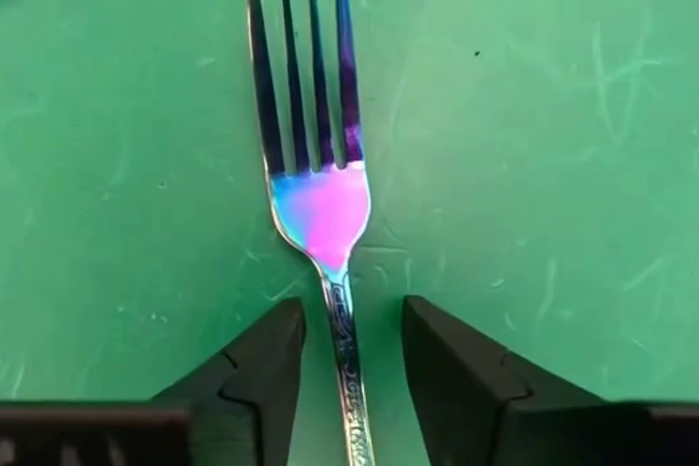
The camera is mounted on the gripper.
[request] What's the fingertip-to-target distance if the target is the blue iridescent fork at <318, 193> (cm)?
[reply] 3.3 centimeters from the fingertips.
